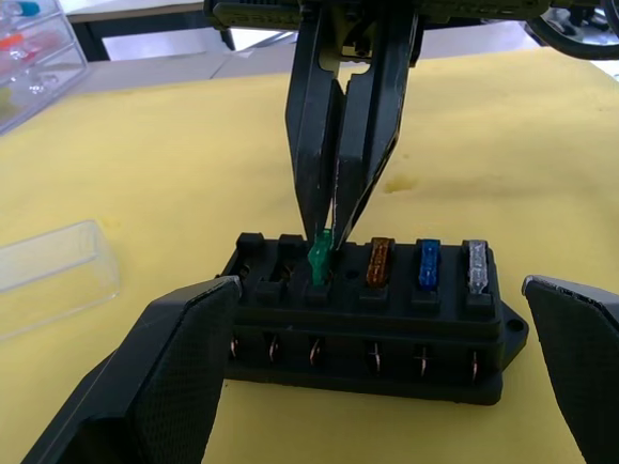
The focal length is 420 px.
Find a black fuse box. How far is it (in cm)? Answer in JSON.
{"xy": [402, 339], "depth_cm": 12.0}
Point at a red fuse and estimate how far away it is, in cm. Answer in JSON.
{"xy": [378, 264], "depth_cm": 13.1}
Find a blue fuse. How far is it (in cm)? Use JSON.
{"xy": [429, 246], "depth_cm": 13.5}
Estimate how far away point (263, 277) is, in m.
0.137
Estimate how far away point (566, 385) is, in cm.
8.4
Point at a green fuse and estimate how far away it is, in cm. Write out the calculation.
Pixel: (319, 256)
Edge pixels: (316, 285), (322, 232)
Span in pixels = √((322 − 316)² + (285 − 232)²) = 53 px
Physical span ≈ 1.6 cm
Depth = focal length × physical span / span in pixels = 420 × 1.6 / 53 = 12.7 cm
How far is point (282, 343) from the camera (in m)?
0.132
